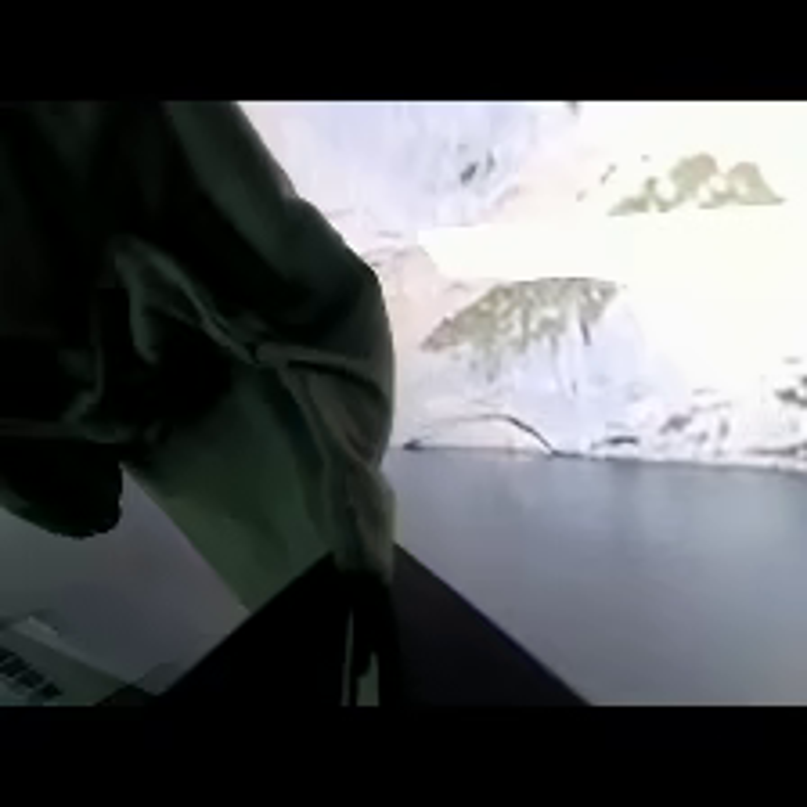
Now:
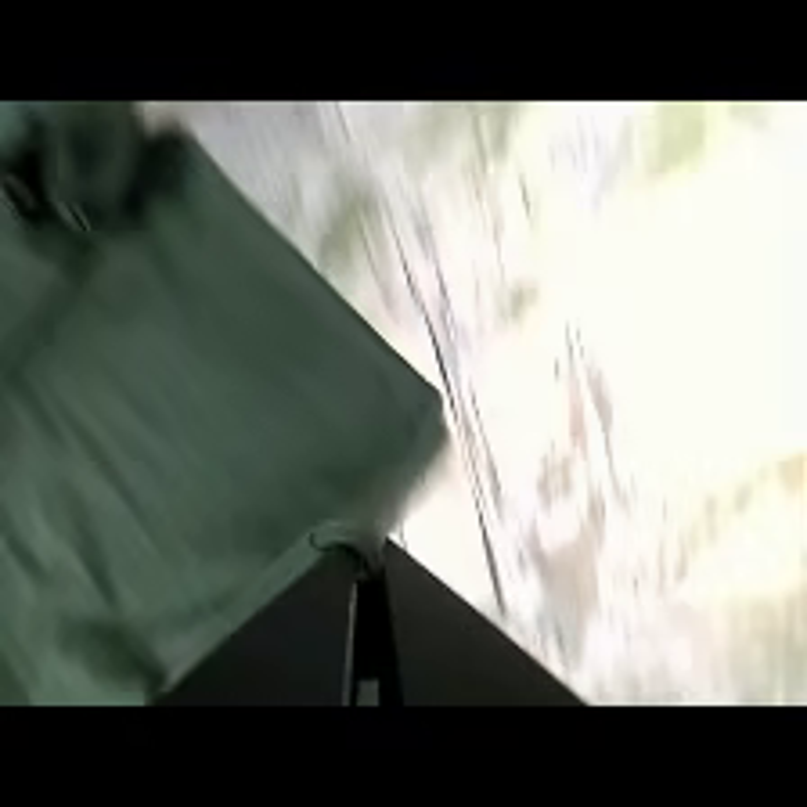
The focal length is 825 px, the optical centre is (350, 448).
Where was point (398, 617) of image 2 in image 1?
on the gripper
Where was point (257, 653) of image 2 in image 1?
on the gripper
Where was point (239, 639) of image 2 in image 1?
on the gripper
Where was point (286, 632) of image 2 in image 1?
on the gripper
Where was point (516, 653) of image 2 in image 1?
on the gripper
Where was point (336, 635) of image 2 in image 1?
on the gripper
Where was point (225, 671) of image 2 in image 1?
on the gripper
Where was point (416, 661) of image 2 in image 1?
on the gripper
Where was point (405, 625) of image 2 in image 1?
on the gripper
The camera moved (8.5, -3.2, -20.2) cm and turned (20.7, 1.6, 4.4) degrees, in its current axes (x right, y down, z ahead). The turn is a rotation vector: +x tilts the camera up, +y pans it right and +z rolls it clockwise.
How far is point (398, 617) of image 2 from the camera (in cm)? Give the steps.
Match in image 1: it moves with the camera, so can't triangulate
Depth ~ 12.4 cm
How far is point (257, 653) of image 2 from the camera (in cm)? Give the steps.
Match in image 1: it moves with the camera, so can't triangulate
Depth ~ 11.2 cm
